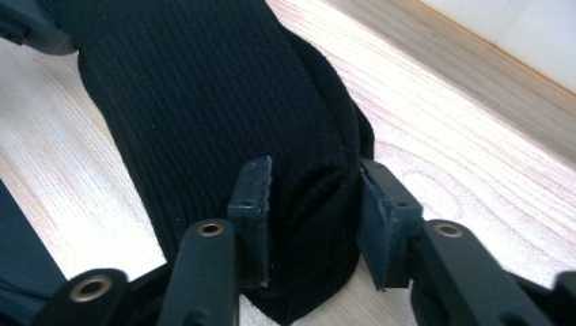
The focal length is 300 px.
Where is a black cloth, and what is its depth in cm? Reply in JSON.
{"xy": [216, 93], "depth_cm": 9.9}
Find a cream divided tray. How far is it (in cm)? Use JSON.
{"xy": [529, 26], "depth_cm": 10.2}
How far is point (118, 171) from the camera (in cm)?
13.9
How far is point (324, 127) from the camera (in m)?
0.096
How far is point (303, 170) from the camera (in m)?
0.090
